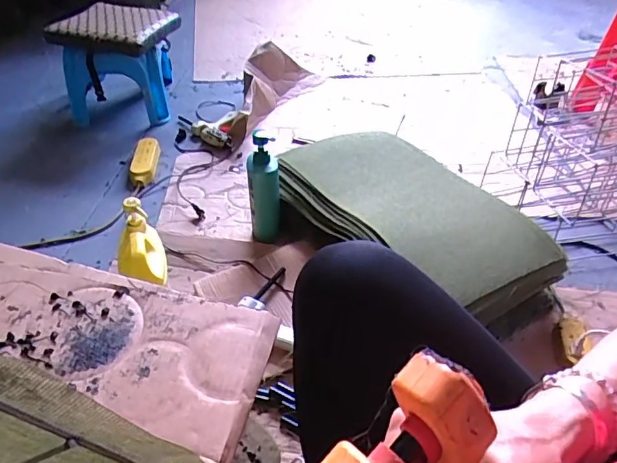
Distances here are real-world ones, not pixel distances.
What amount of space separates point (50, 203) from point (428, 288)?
1057 mm

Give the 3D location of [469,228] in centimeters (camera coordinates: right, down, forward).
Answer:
(31.5, -0.6, 99.0)

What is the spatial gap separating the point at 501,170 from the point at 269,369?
2.603 feet

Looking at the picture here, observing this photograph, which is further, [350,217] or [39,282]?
[350,217]

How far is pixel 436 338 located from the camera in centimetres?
48.7

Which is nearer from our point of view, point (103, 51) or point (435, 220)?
point (435, 220)

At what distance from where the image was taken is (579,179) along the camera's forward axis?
3.895ft

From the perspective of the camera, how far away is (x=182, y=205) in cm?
122.3

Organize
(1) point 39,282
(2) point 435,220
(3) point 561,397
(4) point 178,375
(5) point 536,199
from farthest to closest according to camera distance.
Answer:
1. (5) point 536,199
2. (2) point 435,220
3. (1) point 39,282
4. (4) point 178,375
5. (3) point 561,397

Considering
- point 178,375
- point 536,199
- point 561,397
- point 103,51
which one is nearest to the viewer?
point 561,397

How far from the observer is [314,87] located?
1.734 meters

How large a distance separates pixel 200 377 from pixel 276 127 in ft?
3.660

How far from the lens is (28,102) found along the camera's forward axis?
166.5 cm

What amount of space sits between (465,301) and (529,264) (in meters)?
0.154

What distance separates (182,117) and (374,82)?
0.692 meters

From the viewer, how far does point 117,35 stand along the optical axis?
132.2cm

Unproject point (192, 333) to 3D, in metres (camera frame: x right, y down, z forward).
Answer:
(-0.121, 0.106, 0.526)

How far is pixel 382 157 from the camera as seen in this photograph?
1.163 m

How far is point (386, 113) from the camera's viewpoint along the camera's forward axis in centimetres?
162.5

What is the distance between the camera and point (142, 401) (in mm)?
467

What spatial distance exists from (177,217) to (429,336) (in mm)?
828

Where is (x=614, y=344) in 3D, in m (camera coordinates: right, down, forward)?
(0.216, 0.080, 0.358)
